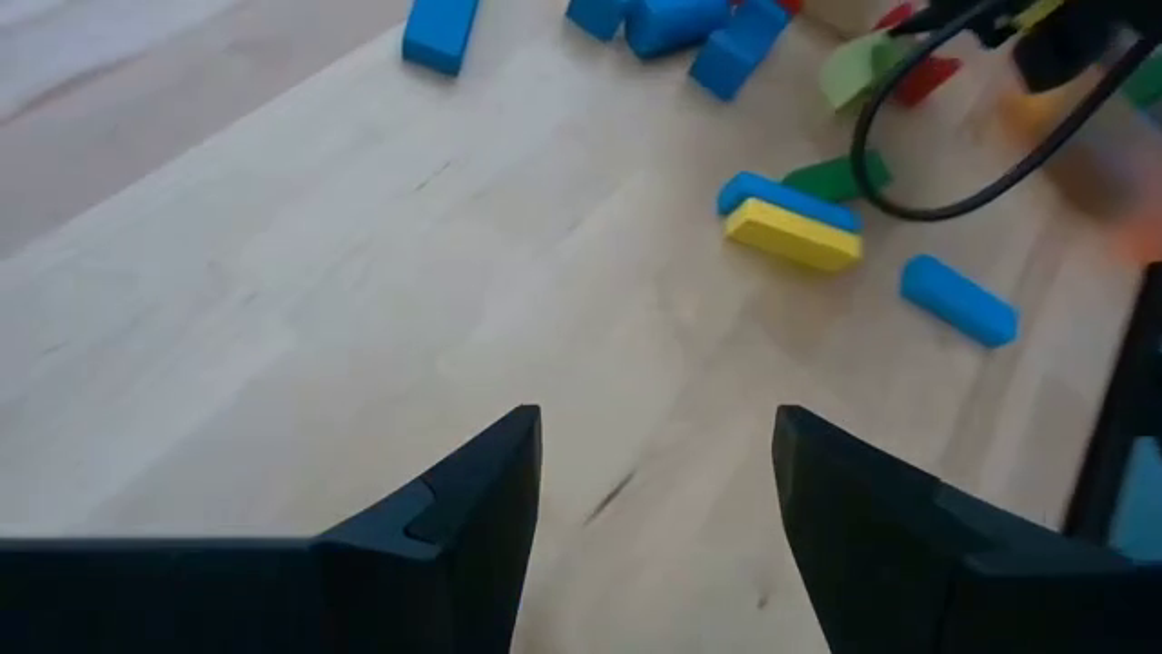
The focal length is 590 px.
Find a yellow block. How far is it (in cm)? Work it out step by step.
Position in the image: (765, 226)
Endpoints: (731, 214), (858, 259)
Apparent size = sqrt((858 - 731)^2 + (259 - 214)^2) = 135 px
Actual size ≈ 7.6 cm
Distance = focal length * actual size / apparent size = 590 * 7.6 / 135 = 33.2 cm
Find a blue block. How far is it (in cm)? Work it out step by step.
Position in the image: (941, 291)
Endpoints: (905, 269), (1016, 335)
Apparent size = sqrt((1016 - 905)^2 + (335 - 269)^2) = 129 px
Actual size ≈ 8.0 cm
Distance = focal length * actual size / apparent size = 590 * 8.0 / 129 = 36.6 cm
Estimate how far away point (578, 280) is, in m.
0.29
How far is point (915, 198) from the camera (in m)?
0.39
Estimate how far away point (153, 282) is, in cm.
23.2
